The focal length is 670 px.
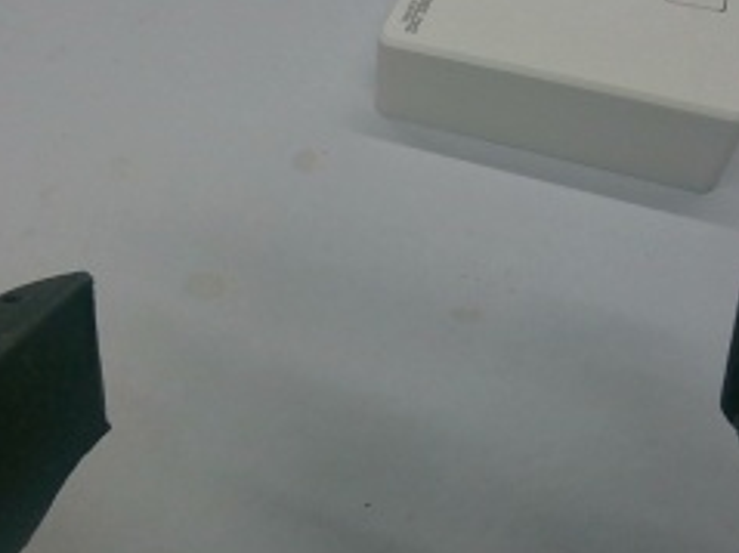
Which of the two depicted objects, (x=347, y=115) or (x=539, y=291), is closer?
(x=539, y=291)

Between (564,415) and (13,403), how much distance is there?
10.0cm

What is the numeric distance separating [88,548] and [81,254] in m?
0.067

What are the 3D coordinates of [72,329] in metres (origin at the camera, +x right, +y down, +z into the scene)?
(-0.036, 0.006, 0.079)

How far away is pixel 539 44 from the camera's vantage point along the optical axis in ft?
0.511

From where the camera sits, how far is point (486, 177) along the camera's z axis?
16.6 cm

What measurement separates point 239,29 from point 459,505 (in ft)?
0.490

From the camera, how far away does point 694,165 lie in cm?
15.5

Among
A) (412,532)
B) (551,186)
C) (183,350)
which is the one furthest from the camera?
(551,186)

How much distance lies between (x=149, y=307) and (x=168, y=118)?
0.059m

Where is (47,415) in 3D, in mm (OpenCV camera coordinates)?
(-36, 16, 75)

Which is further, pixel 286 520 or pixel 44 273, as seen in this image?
pixel 44 273

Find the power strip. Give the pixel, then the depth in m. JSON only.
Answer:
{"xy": [582, 32], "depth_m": 0.158}

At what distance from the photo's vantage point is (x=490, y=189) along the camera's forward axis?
164mm

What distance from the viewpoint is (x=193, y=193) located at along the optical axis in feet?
0.543

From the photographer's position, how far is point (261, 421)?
0.134 meters

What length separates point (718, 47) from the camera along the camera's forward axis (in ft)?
0.502

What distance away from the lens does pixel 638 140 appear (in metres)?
0.155
